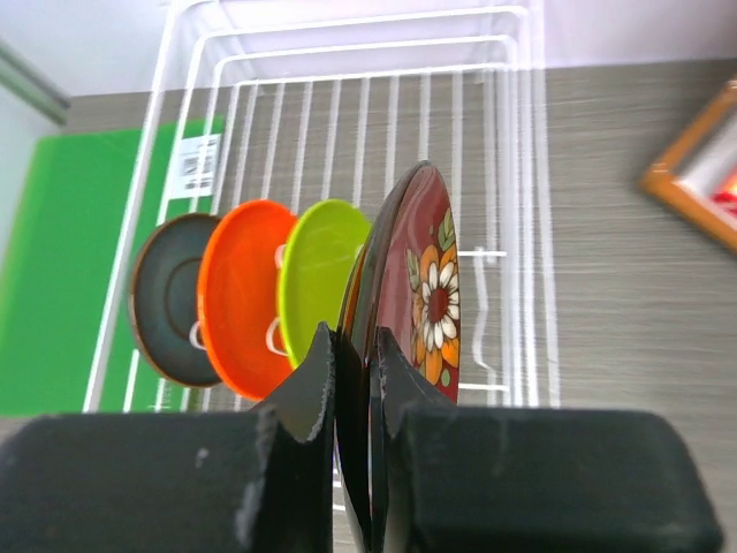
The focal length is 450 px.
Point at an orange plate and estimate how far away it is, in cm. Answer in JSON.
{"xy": [236, 285], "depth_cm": 31.6}
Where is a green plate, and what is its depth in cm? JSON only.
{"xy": [328, 235], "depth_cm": 32.3}
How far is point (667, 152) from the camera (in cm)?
35.9
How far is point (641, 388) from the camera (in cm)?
35.0
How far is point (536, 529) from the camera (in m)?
0.030
